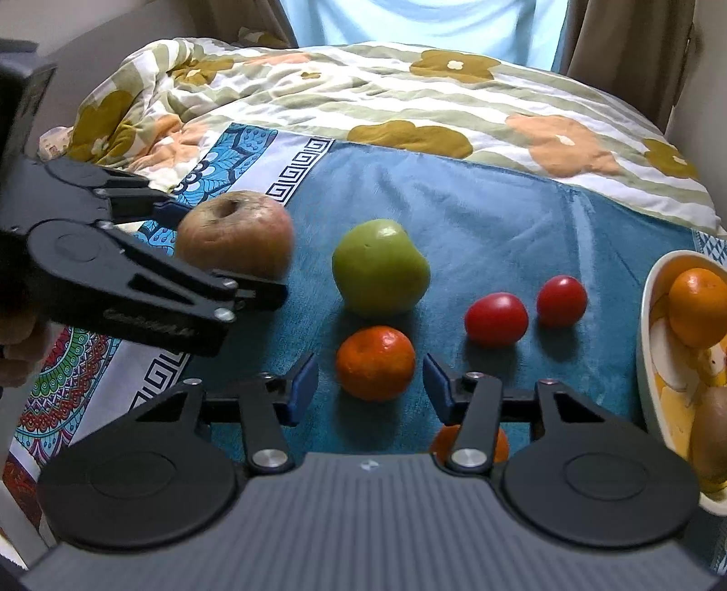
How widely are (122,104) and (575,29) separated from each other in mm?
1558

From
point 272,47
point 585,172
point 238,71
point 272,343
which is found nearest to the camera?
point 272,343

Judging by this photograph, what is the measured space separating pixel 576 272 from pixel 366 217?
161mm

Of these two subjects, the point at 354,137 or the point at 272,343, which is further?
the point at 354,137

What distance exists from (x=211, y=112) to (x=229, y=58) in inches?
14.77

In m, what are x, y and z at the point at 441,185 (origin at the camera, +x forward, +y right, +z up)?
(0.269, 0.061, 0.080)

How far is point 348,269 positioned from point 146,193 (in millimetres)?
133

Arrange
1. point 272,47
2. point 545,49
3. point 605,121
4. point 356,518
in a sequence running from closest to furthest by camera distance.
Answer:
point 356,518, point 605,121, point 545,49, point 272,47

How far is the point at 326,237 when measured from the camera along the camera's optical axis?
9.39 inches

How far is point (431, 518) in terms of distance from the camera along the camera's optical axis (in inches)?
1.68

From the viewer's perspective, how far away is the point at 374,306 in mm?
177

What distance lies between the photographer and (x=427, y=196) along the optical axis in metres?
0.26

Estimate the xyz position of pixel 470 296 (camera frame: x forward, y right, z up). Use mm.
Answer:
(205, 64, -9)

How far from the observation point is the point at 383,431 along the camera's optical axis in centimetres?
15.9

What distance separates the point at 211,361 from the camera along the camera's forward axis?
0.18 meters

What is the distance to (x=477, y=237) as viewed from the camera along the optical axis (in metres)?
0.23

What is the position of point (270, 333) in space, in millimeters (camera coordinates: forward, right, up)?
(196, -58, -31)

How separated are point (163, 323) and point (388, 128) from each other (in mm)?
672

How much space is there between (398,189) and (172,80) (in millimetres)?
1017

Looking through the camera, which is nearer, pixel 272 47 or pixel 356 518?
pixel 356 518

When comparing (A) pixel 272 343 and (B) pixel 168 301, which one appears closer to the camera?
(B) pixel 168 301

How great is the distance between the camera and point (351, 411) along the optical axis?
6.55 inches

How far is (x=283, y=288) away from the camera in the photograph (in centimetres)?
17.9
